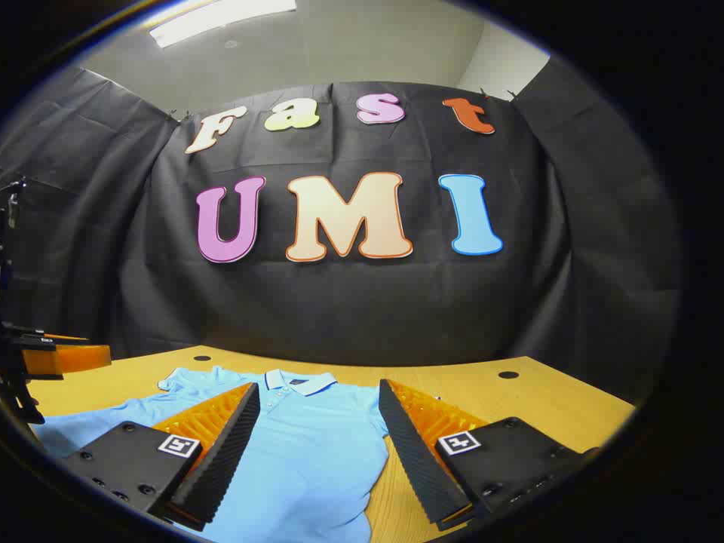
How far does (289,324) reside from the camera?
0.669 meters

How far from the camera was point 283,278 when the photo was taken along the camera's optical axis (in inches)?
26.38

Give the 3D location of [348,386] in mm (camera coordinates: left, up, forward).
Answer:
(22, -288, 479)

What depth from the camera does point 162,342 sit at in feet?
2.069

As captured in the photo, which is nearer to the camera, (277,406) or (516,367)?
(277,406)

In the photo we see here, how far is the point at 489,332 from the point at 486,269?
21.1 centimetres

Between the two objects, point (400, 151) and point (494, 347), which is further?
point (400, 151)

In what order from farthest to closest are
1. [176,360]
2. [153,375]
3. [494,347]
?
[494,347] > [176,360] > [153,375]

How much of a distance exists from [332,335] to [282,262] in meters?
0.279

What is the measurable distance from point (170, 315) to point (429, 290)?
879mm

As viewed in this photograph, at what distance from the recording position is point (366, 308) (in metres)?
0.659

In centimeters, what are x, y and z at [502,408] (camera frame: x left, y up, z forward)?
(-28.7, -28.6, 33.0)

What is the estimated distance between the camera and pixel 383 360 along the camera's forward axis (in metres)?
0.654

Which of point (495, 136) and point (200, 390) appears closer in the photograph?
point (200, 390)

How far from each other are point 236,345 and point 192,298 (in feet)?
0.786

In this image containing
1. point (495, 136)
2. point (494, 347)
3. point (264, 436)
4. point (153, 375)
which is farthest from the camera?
point (495, 136)

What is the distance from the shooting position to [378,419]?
337mm

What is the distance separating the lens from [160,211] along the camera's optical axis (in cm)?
68.3

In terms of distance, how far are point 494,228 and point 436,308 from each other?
0.336m

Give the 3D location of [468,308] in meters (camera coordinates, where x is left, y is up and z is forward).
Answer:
(-0.310, -0.117, 0.638)

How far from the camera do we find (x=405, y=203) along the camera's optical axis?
0.694 metres

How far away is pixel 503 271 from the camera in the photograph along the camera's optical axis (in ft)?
2.106

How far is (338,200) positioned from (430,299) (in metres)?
0.420
